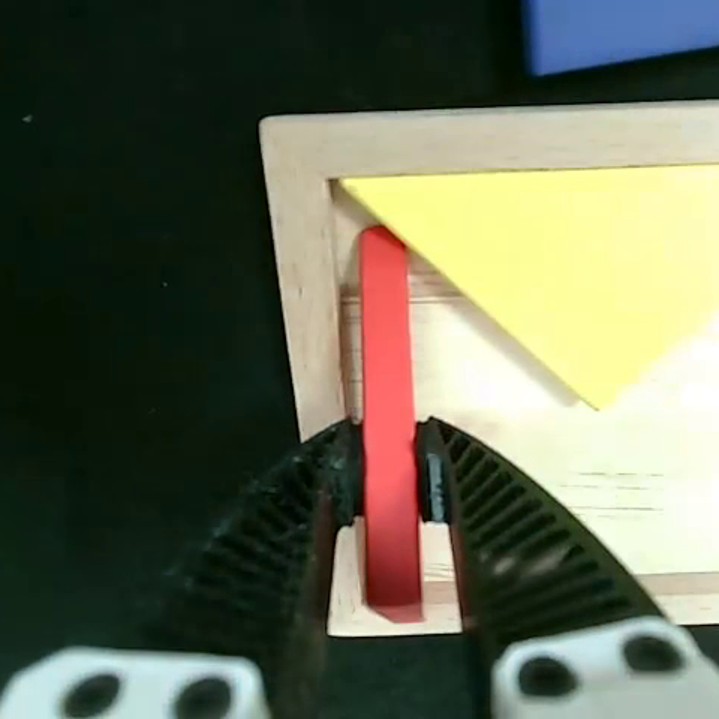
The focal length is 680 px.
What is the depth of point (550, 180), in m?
0.12
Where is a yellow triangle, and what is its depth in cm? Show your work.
Position in the image: (613, 255)
Edges: (619, 169), (628, 386)
Apparent span = √((628 - 619)² + (386 - 169)²) = 217 px
Physical span ≈ 4.5 cm
Distance from the camera = focal length × physical span / apparent span = 680 × 4.5 / 217 = 14.1 cm
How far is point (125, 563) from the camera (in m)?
0.17
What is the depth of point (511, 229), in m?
0.13
